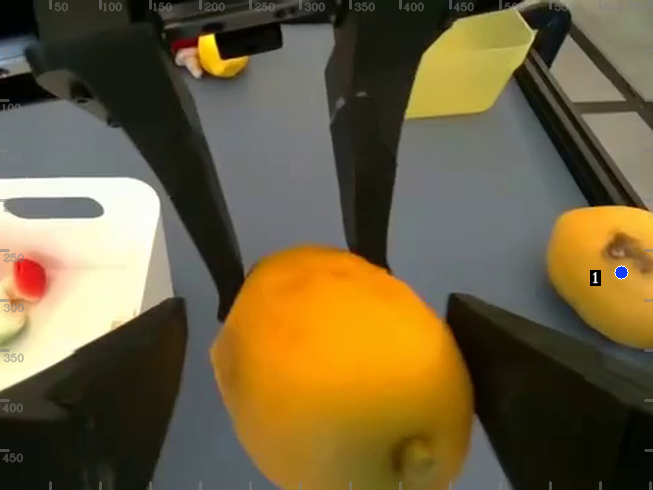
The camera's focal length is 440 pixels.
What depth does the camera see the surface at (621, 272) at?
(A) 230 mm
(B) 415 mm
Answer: A
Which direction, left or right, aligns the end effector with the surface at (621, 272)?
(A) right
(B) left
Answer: A
